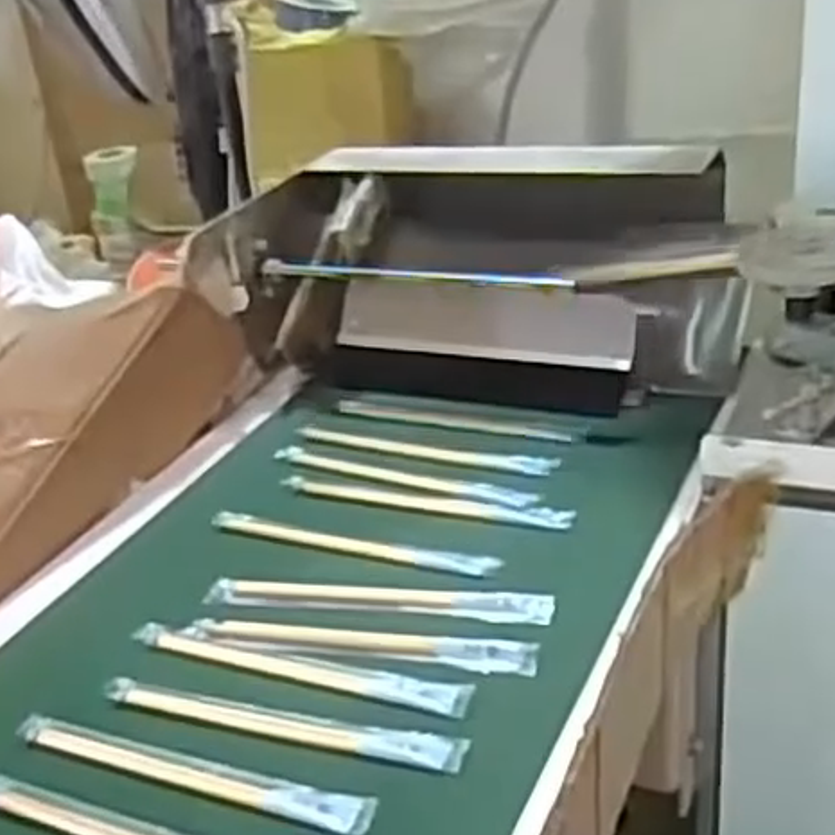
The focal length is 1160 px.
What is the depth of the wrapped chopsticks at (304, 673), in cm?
70.0
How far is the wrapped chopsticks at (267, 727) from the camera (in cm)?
66.3
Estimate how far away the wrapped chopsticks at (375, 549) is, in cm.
82.8
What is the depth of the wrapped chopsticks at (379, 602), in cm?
75.8
